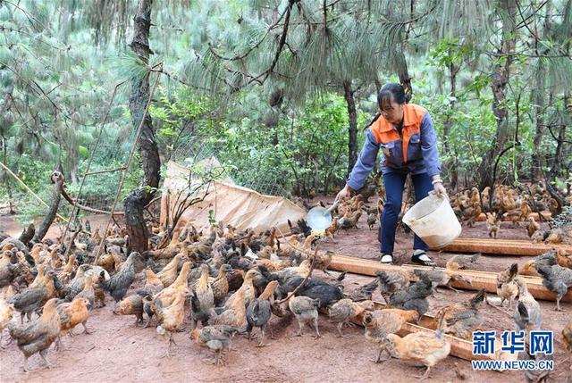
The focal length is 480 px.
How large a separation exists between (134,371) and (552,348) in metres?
2.96

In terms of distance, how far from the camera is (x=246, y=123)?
412 inches

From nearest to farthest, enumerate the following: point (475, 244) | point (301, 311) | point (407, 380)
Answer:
1. point (407, 380)
2. point (301, 311)
3. point (475, 244)

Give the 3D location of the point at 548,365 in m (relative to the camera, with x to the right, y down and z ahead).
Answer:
(1.55, 1.03, 2.83)

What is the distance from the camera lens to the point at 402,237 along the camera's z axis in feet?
23.6

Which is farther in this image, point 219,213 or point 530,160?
point 530,160

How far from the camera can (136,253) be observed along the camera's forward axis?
232 inches

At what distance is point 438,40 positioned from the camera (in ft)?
17.7

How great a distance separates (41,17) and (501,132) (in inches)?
373

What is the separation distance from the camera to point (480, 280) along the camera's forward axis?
15.1 feet

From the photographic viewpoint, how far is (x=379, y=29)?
5637 millimetres

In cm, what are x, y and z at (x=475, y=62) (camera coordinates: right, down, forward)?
(341, -231, 859)

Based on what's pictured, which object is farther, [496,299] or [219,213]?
[219,213]

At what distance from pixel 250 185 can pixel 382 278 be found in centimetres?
612

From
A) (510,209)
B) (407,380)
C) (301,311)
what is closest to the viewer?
(407,380)

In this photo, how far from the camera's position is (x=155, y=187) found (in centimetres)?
627

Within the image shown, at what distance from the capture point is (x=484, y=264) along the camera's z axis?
215 inches

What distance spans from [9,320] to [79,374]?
4.03ft

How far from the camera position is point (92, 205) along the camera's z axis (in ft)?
39.1

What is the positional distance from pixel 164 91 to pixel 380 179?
5.65 metres

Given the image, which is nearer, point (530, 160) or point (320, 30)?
point (320, 30)

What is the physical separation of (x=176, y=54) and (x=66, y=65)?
553 centimetres

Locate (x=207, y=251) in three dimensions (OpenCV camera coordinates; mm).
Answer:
(-1082, 829, 6617)
